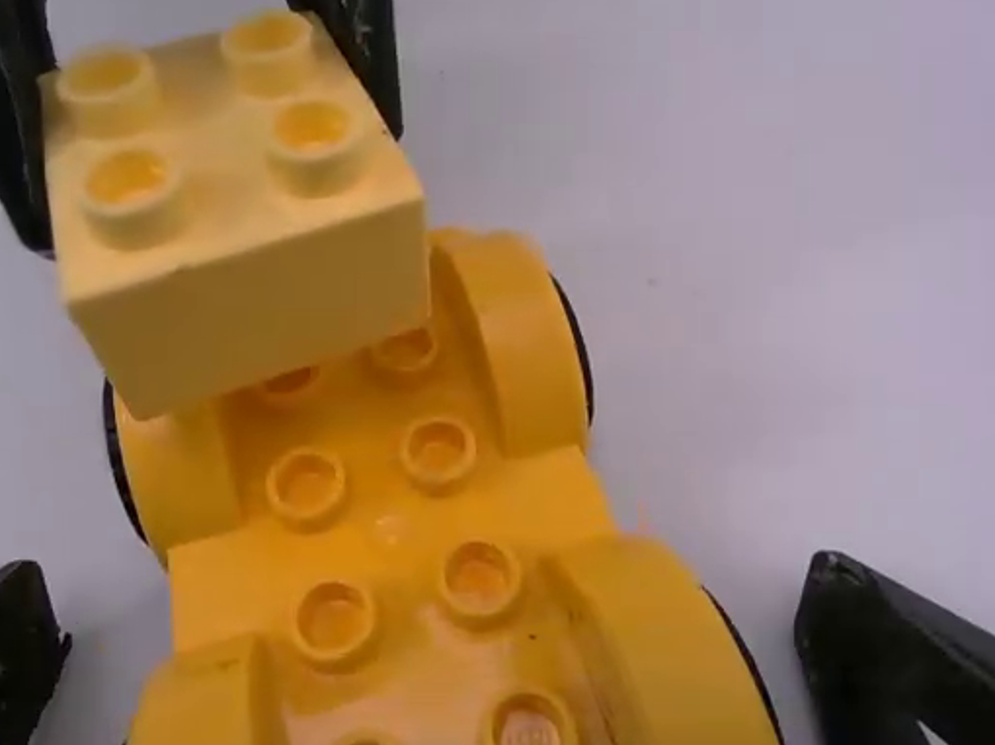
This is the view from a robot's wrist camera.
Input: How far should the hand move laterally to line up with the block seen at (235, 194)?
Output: Left: 1.8 centimetres
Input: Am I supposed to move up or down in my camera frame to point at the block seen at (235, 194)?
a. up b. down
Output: a
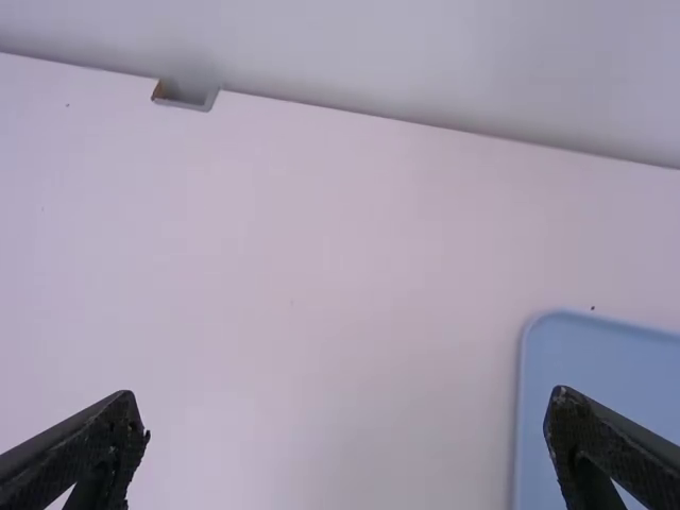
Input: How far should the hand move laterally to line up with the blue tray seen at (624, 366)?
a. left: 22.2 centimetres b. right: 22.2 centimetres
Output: b
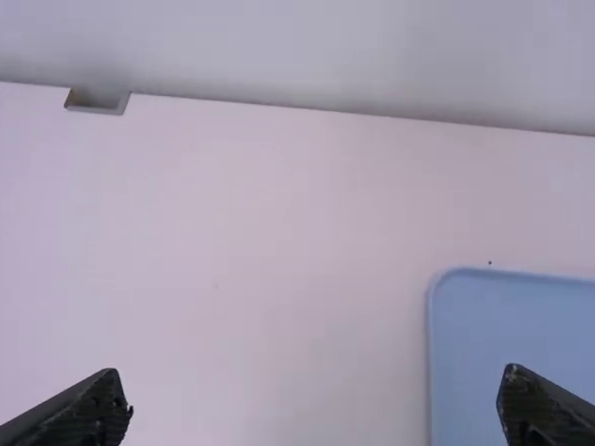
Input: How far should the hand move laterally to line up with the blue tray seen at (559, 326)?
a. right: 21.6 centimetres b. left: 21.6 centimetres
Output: a
